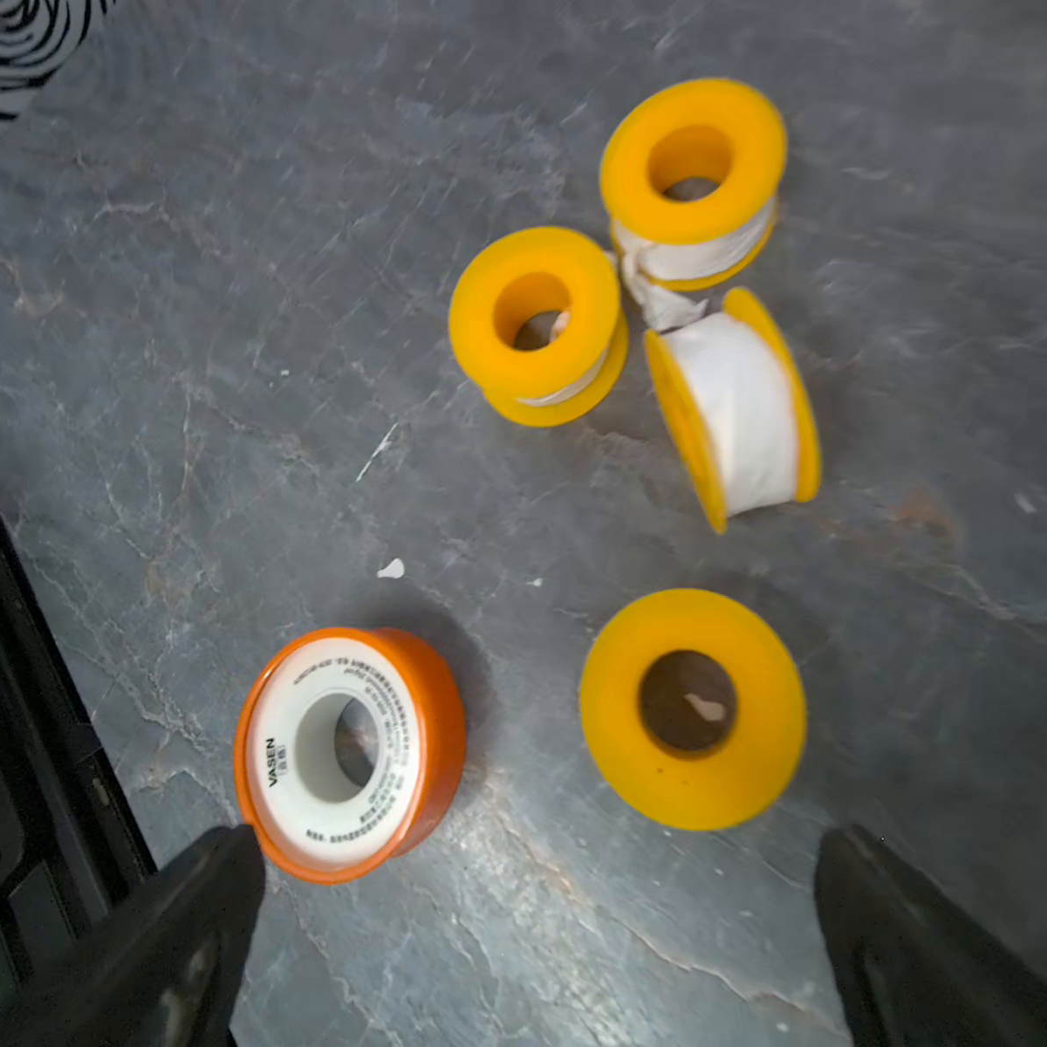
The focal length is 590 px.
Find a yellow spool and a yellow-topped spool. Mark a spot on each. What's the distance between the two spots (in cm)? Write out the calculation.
Yellow spool: pixel (719, 787), depth ≈ 15.0 cm
Yellow-topped spool: pixel (707, 128), depth ≈ 19.2 cm
Gap in the image plane ≈ 18.4 cm
Depth gap = 19.2 - 15.0 = 4.2 cm
Distance = sqrt(gap in the image plane^2 + depth gap^2) = sqrt(18.4^2 + 4.2^2) = 18.9 cm
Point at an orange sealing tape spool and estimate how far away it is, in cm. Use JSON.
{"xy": [335, 826], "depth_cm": 17.8}
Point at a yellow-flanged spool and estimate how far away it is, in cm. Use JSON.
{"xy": [713, 434], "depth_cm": 14.3}
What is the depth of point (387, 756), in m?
0.178
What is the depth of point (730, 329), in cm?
14.5
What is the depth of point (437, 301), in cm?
23.4
